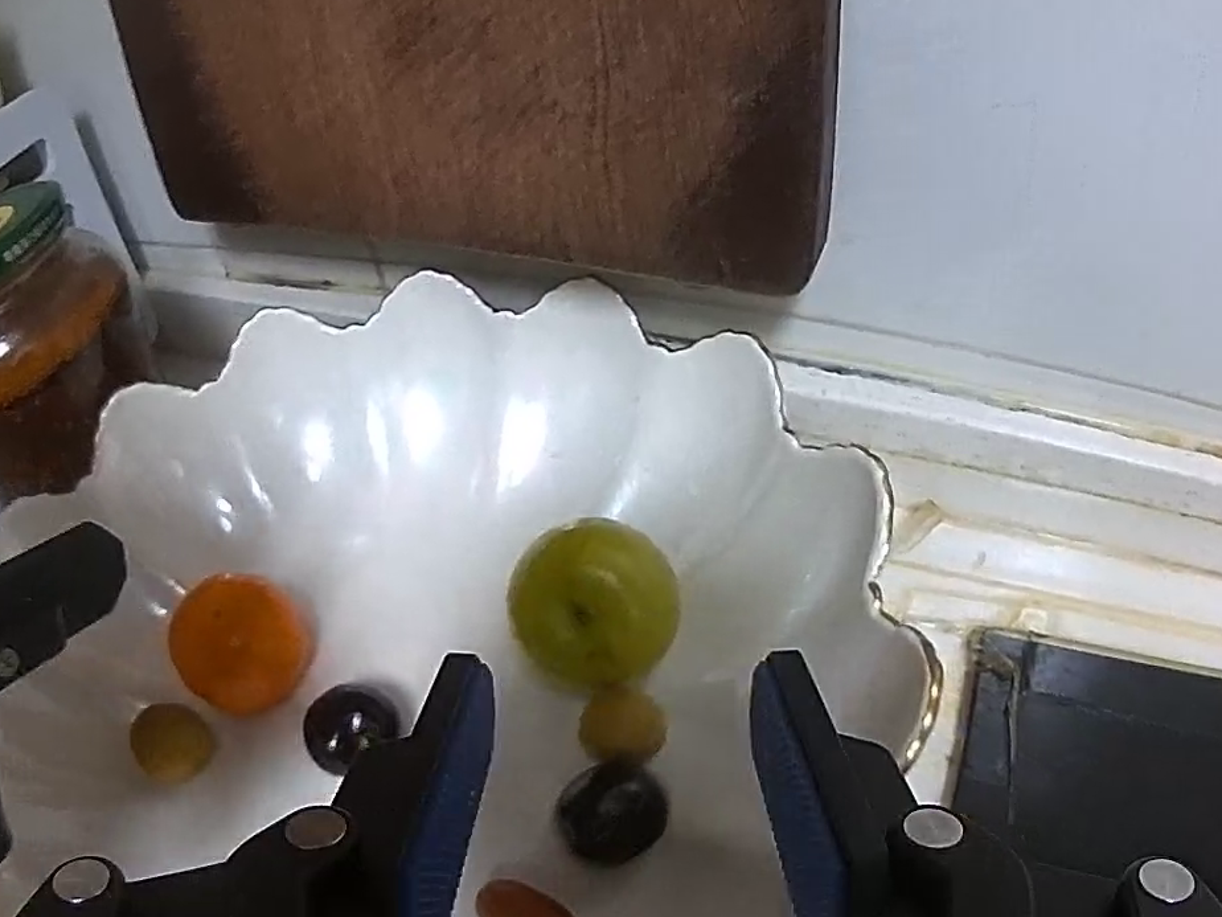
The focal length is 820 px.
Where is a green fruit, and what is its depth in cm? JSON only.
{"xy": [591, 597], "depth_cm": 21.0}
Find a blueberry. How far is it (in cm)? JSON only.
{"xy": [612, 813], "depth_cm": 18.6}
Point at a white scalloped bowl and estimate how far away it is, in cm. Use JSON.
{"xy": [385, 466], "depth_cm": 28.9}
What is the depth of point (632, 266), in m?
0.234
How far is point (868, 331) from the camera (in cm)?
26.0
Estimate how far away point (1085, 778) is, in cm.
19.7
